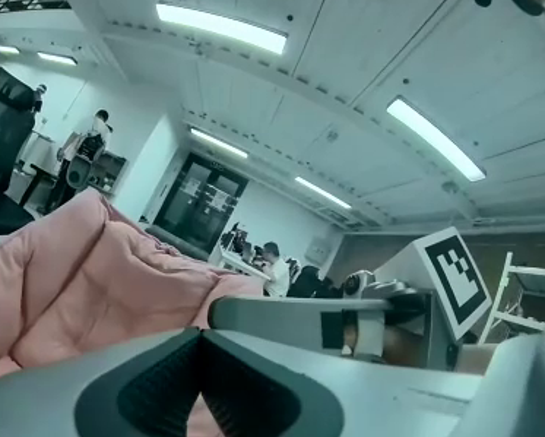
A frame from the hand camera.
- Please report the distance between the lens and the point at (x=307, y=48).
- Looks like 6.7 ft.
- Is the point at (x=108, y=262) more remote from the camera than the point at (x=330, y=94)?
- no
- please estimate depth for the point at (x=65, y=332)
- Approximately 1.1 ft.
